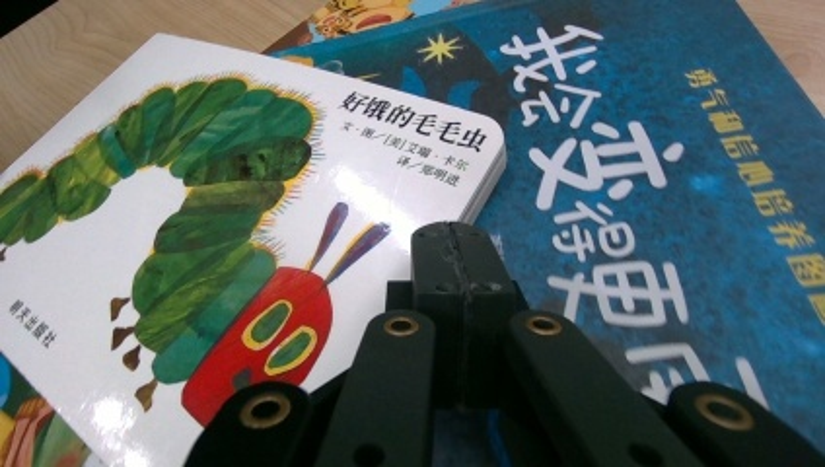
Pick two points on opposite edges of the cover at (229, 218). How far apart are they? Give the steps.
Real span ~ 13.4 cm
Opposite edges: (42, 394), (373, 85)
Span in the image = sqrt((373 - 42)**2 + (394 - 85)**2) = 453 px
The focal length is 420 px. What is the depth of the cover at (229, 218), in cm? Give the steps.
Depth = focal length * real span / span in the image = 420 * 13.4 / 453 = 12.4 cm
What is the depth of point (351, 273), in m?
0.097
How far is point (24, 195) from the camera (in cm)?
15.8
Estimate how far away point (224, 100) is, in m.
0.161
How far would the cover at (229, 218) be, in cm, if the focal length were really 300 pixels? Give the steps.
Depth = focal length * real span / span in the image = 300 * 13.4 / 453 = 8.9 cm
